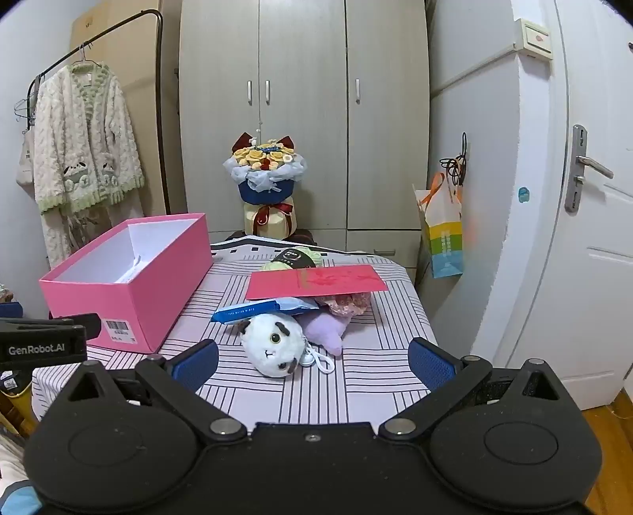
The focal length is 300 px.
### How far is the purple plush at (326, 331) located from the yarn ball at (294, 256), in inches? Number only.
5.6

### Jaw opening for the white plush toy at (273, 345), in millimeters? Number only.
70

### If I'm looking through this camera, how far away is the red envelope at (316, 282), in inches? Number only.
15.2

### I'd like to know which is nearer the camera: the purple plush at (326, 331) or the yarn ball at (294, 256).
purple plush

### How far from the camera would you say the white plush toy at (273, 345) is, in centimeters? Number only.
30.3

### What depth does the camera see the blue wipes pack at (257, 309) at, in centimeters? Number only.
33.2

